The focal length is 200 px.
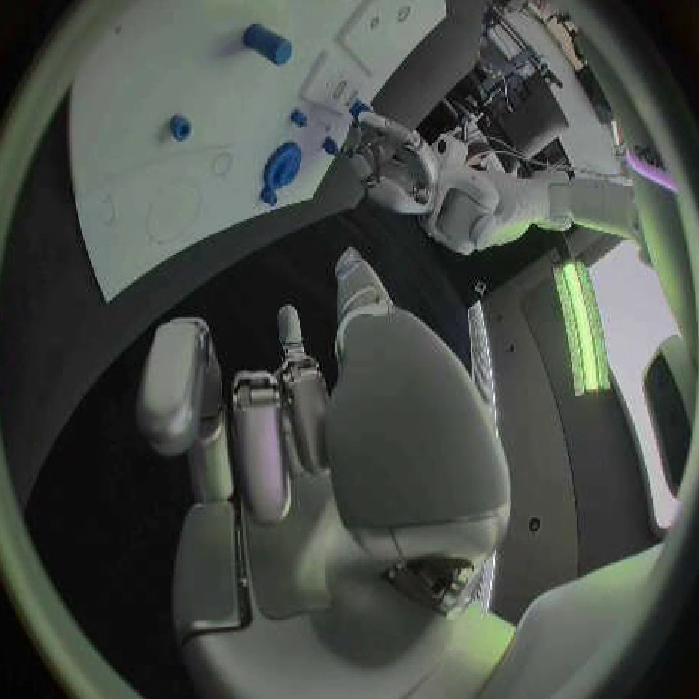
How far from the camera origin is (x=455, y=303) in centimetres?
232.3

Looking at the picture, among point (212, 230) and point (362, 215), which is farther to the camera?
point (362, 215)

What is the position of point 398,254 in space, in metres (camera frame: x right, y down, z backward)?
(0.425, -0.656, -1.624)

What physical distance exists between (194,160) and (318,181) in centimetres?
27.9

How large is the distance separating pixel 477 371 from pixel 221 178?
2.286 metres

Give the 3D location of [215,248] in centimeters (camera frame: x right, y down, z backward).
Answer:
(-20.1, -12.3, -24.6)

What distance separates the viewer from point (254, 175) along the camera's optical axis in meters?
0.198

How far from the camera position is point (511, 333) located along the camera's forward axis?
1.757 meters

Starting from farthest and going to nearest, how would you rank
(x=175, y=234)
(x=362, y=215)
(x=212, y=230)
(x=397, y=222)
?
1. (x=397, y=222)
2. (x=362, y=215)
3. (x=212, y=230)
4. (x=175, y=234)

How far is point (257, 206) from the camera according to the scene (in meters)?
0.254

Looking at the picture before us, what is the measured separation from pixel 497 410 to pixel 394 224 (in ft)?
5.473

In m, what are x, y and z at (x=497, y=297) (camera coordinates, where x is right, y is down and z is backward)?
(1.978, -0.560, -2.240)

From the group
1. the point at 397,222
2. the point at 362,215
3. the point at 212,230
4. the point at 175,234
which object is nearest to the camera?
the point at 175,234

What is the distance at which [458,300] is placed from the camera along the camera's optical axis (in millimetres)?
2458

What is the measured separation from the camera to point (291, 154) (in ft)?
0.674

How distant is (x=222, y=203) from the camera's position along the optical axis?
188 millimetres

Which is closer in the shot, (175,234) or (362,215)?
(175,234)

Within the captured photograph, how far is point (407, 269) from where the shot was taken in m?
1.657

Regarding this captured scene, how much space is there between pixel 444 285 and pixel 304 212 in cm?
223.7

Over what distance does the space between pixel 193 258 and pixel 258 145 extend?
0.492ft

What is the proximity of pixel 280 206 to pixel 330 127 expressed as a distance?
5.43 inches

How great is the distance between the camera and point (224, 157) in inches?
5.55
